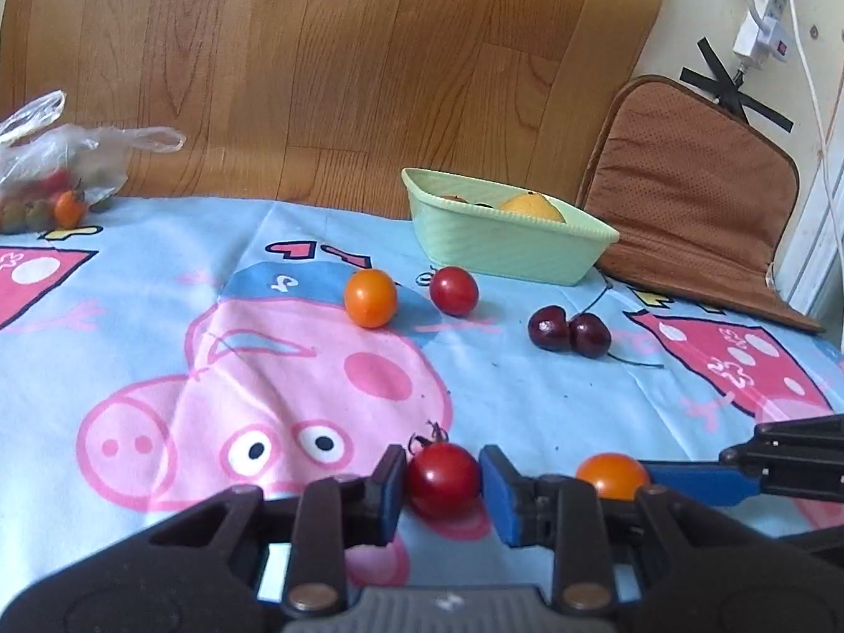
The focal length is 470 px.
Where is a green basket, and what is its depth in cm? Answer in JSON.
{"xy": [474, 237], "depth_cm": 33.1}
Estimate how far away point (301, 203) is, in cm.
43.0
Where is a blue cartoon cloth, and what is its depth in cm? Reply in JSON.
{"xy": [134, 364], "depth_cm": 17.5}
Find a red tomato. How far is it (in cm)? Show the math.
Pixel: (453, 288)
Opposite edges: (454, 266), (454, 316)
Apparent span = 316 - 266 = 50 px
Real span ~ 2.9 cm
Distance from the camera = focal length * real span / apparent span = 470 * 2.9 / 50 = 27.3 cm
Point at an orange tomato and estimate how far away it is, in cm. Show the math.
Pixel: (370, 291)
Opposite edges: (370, 268), (370, 328)
Apparent span = 328 - 268 = 60 px
Real span ~ 3.2 cm
Distance from the camera = focal length * real span / apparent span = 470 * 3.2 / 60 = 25.1 cm
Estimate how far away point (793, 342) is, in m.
0.41
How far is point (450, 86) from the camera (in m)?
0.42
